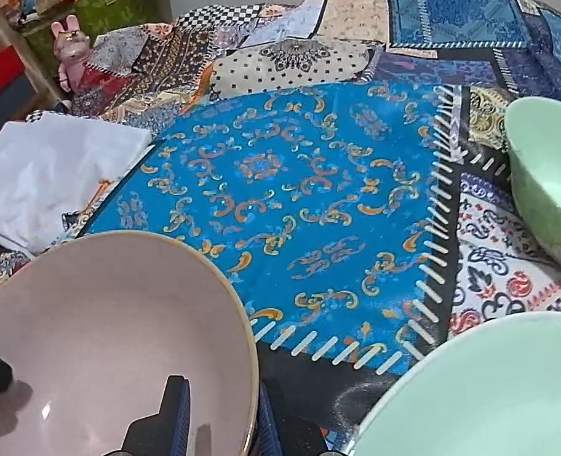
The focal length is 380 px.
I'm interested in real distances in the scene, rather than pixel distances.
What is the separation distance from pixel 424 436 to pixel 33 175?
69.9 centimetres

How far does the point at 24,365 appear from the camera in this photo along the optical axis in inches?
5.68

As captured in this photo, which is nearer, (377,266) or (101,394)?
(101,394)

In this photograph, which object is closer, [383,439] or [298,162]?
[383,439]

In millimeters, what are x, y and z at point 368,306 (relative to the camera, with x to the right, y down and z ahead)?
(42, 35, 172)

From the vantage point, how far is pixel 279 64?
1.718ft

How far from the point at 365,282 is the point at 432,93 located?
0.182 meters

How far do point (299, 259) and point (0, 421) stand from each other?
6.97 inches

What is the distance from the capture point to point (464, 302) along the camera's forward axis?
16.1cm

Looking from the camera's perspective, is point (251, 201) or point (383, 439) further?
point (251, 201)

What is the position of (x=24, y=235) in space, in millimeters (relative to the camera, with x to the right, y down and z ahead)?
(-417, -4, 528)

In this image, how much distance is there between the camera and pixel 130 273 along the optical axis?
6.11 inches

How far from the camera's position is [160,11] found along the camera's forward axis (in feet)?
4.897

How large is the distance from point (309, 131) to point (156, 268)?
0.182 meters

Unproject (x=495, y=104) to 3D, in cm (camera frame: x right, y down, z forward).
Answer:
(16.7, -10.1, 24.9)

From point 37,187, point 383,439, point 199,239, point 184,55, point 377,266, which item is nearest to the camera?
point 383,439

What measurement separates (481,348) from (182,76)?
863 millimetres

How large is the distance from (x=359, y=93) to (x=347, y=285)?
0.182 metres

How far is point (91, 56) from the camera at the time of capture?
2.651 ft

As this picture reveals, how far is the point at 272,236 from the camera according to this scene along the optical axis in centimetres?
22.3

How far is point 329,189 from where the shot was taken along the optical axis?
0.798 feet

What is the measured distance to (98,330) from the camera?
6.21 inches

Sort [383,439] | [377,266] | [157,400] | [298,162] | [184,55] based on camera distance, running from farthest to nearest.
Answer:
[184,55], [298,162], [377,266], [157,400], [383,439]
